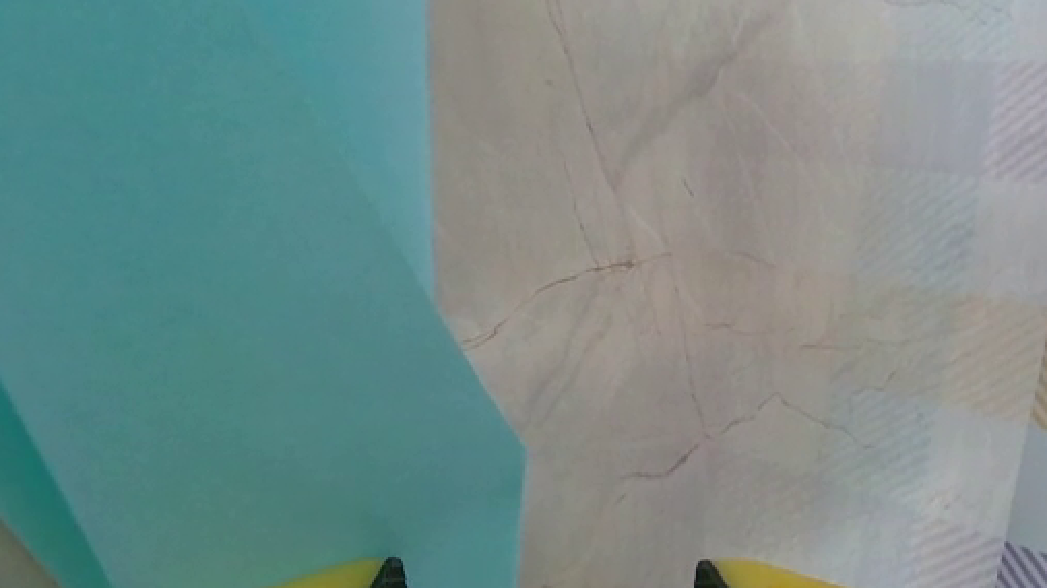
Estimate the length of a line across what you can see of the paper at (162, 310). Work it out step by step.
True size: about 4.2 cm
Opposite edges: (1, 383), (382, 213)
Size in pixels = sqrt((382 - 1)^2 + (383 - 213)^2) = 417 px
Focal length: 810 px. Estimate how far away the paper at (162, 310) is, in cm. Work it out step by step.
Distance from the camera = focal length * true size / size in pixels = 810 * 4.2 / 417 = 8.2 cm
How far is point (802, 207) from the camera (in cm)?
20.8
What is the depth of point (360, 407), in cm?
9.7
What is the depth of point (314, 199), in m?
0.09
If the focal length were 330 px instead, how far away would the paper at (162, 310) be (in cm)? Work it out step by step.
Distance from the camera = focal length * true size / size in pixels = 330 * 4.2 / 417 = 3.3 cm
